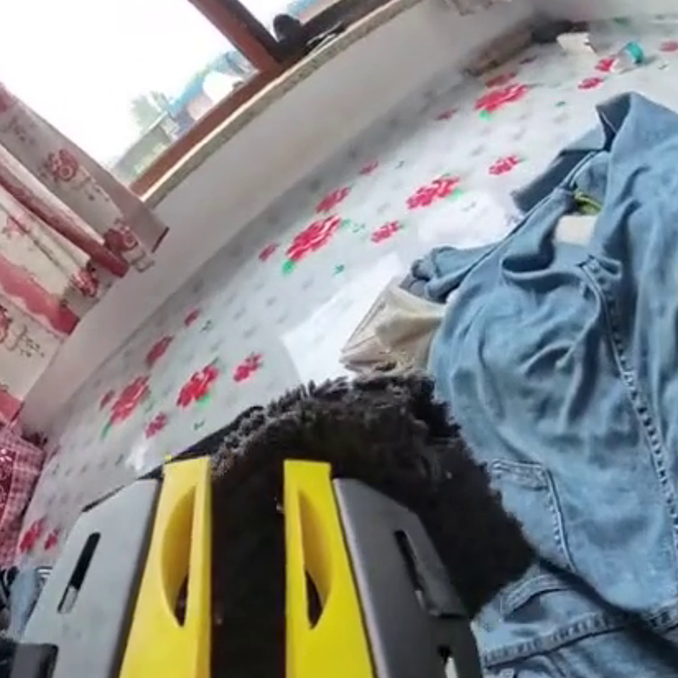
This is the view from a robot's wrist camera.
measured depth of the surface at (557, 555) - 304 mm
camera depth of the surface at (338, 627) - 66 mm
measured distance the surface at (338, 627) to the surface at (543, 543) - 318 mm
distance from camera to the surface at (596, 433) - 354 mm
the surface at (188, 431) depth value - 981 mm
